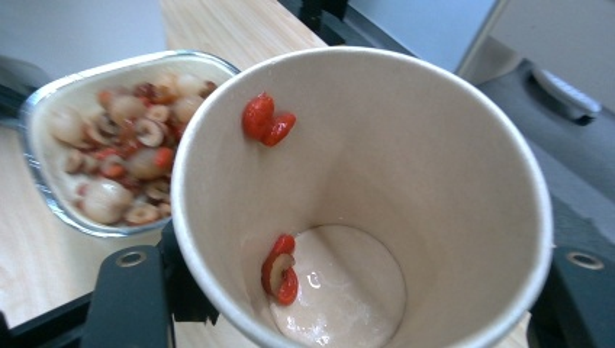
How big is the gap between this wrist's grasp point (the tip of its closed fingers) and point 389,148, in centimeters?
2.6

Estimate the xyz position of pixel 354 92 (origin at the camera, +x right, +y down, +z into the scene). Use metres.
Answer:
(0.015, -0.025, 0.098)

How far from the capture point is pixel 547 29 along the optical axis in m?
1.14

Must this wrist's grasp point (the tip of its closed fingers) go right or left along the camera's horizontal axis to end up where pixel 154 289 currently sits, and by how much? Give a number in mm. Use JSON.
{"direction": "left", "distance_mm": 37}

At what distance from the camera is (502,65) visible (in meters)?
1.63

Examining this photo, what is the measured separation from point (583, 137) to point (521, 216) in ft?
6.26

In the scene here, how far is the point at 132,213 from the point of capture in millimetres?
183

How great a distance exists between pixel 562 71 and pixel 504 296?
1451 mm

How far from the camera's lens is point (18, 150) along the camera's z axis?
1.054 feet

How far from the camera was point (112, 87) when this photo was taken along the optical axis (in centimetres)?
22.7

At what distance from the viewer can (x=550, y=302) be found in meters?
0.06

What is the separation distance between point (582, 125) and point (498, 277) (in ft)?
6.54

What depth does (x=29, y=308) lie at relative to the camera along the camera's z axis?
23.8 cm

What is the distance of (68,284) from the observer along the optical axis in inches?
9.88

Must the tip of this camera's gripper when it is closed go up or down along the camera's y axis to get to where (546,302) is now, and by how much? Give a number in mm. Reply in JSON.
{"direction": "down", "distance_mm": 20}

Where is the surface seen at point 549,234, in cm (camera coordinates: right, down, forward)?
(4.8, 1.2, 6.2)

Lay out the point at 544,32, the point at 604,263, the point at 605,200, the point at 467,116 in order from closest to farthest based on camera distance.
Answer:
1. the point at 604,263
2. the point at 467,116
3. the point at 544,32
4. the point at 605,200

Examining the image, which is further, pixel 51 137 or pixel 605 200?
pixel 605 200

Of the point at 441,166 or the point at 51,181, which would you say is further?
the point at 51,181

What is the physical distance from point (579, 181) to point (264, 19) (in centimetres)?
144.5

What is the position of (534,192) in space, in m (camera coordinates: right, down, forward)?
(0.049, 0.004, 0.068)

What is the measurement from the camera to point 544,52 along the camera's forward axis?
1163 millimetres

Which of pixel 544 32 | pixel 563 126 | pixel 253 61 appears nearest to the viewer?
pixel 253 61

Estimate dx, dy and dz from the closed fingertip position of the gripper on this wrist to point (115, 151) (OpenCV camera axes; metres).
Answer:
(-0.128, -0.020, 0.083)

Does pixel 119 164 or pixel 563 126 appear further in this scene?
pixel 563 126

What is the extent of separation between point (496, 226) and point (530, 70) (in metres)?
2.21

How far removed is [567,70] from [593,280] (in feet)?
4.71
